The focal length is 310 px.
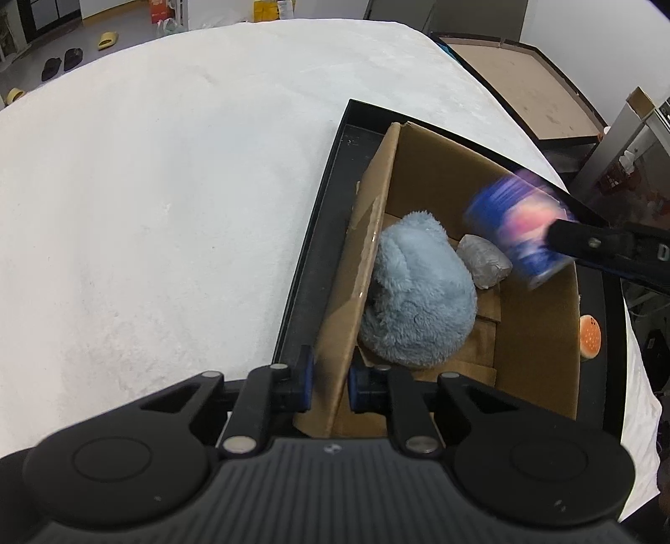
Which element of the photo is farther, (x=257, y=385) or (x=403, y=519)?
(x=257, y=385)

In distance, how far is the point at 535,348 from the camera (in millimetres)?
185

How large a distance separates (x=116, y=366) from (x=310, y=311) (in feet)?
0.503

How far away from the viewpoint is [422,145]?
0.192 m

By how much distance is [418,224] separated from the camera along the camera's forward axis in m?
0.193

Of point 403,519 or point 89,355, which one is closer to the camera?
point 403,519

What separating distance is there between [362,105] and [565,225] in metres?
0.239

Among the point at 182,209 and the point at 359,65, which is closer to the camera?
the point at 182,209

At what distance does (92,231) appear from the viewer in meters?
0.219

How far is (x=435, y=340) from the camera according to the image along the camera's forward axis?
162mm

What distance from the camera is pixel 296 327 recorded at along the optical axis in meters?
0.217

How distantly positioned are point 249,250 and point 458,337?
16.5 centimetres

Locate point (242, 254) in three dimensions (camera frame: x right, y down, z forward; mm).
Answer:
(-68, -18, 237)

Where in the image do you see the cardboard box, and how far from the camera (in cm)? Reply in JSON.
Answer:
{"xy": [540, 334], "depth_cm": 18.4}

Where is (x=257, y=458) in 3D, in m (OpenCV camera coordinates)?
(-0.015, 0.037, 0.054)

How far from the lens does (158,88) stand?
1.008ft

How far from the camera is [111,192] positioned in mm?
238

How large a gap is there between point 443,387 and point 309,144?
0.278 metres
